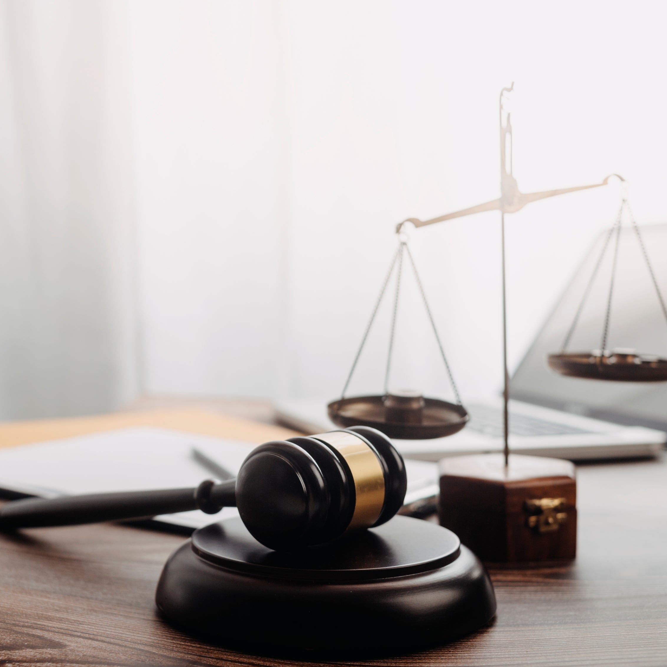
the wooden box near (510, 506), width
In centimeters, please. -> 6.0 centimeters
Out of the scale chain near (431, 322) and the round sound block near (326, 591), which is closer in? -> the round sound block
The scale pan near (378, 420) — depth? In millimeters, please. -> 431 millimeters
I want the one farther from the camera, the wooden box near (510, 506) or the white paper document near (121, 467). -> the white paper document
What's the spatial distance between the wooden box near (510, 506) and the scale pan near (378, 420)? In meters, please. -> 0.065 meters
